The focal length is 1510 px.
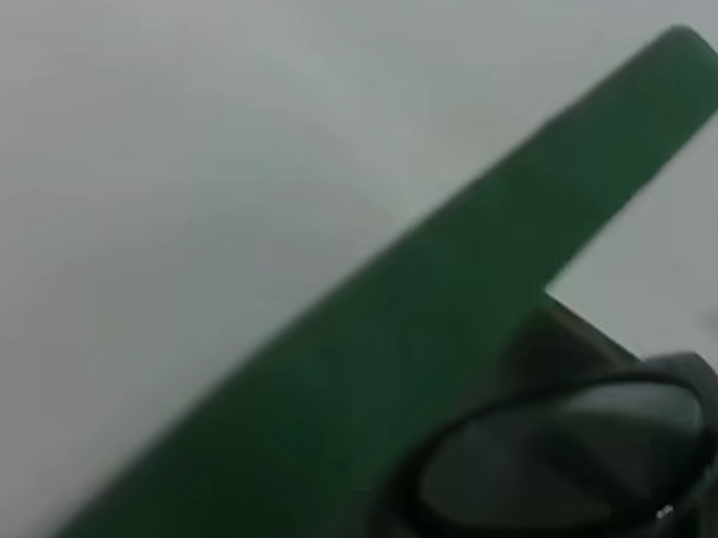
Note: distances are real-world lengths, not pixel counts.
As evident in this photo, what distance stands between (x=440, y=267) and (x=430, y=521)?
0.314 ft

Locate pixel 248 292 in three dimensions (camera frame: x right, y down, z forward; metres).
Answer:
(-0.022, 0.005, 0.295)

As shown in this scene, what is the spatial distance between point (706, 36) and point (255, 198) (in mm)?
243

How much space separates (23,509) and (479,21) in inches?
9.89

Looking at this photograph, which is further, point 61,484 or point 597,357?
point 597,357

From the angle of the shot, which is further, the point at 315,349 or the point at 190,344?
the point at 190,344

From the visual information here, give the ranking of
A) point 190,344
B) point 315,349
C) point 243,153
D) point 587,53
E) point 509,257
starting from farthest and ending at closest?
point 587,53, point 243,153, point 190,344, point 509,257, point 315,349

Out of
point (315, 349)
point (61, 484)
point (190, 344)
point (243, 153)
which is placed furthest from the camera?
point (243, 153)

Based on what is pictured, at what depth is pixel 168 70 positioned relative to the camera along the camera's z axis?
1.136 feet

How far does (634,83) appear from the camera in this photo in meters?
0.235

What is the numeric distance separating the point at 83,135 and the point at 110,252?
0.036m

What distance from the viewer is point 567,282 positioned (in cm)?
34.9

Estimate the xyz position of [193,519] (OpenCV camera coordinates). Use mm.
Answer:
(-16, 24, 148)

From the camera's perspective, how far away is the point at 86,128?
1.033 ft

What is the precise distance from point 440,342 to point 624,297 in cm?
19.9

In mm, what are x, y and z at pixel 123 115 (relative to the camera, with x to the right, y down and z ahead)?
(-50, -32, 324)

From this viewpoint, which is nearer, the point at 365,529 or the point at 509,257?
the point at 509,257

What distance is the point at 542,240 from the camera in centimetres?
18.9

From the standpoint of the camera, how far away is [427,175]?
0.359 meters

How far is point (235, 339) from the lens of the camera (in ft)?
0.926

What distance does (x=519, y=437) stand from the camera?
0.273m

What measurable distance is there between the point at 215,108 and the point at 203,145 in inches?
0.66

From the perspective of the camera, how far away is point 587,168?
0.683 ft
